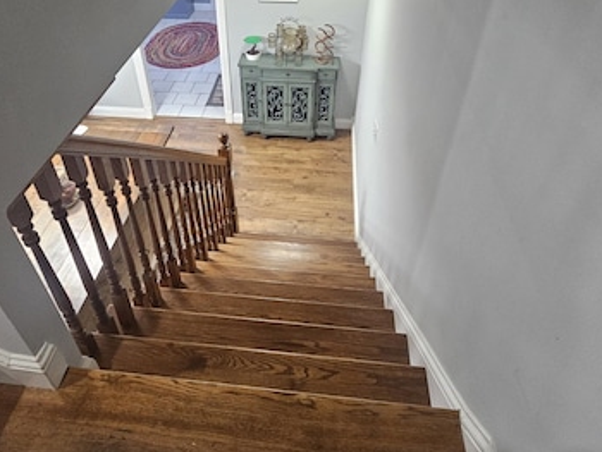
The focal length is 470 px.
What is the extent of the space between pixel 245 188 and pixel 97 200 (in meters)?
1.32

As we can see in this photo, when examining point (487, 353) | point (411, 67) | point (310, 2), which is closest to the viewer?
point (487, 353)

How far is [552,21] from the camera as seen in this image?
87cm

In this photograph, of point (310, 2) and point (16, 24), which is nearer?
point (16, 24)

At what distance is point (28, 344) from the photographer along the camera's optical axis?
4.09ft

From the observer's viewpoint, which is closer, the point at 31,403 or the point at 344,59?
the point at 31,403

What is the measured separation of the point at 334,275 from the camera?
3070 mm

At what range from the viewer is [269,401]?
1.50m

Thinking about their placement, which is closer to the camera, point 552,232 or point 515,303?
point 552,232

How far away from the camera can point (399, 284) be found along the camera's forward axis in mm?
2343

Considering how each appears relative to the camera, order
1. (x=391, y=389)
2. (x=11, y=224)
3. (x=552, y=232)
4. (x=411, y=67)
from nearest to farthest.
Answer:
(x=552, y=232) → (x=11, y=224) → (x=391, y=389) → (x=411, y=67)

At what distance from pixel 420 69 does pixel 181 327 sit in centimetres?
148

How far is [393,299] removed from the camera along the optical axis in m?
2.49

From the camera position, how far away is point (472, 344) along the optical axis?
4.57ft

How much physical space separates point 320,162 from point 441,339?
10.5ft

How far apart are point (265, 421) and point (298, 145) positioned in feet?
12.2

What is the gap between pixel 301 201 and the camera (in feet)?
14.1

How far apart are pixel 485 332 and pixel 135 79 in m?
4.55

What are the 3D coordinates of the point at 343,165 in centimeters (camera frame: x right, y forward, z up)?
(40, 466, 62)

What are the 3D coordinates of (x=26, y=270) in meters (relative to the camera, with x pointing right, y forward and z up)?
(-0.69, 1.16, -0.11)

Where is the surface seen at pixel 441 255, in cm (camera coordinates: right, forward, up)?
(46, 166, -8)

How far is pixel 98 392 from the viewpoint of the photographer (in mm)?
1429

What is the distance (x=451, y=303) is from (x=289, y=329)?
0.81 metres
